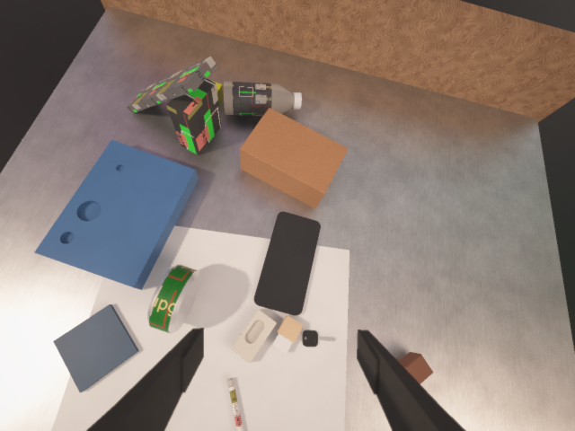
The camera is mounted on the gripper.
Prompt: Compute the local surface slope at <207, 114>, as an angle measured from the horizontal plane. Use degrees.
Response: 90

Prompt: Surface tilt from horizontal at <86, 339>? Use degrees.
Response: 0

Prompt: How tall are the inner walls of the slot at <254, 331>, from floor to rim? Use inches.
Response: 0.2

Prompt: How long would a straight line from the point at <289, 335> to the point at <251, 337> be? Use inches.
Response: 2.2

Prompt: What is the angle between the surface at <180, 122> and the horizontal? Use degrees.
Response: 90

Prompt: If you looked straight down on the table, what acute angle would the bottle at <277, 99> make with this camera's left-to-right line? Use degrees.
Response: 4

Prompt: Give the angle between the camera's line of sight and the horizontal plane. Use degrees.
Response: 68

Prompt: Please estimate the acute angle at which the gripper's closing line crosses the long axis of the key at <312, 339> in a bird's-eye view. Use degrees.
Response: 2

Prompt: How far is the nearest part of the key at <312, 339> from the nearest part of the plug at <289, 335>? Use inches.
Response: 0.2

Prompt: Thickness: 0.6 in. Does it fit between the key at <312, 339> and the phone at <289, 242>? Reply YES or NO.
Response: YES.

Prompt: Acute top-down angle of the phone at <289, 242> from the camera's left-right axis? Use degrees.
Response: 76

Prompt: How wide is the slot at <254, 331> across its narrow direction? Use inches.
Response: 0.6

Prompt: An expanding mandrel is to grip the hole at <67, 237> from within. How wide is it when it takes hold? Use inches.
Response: 0.7

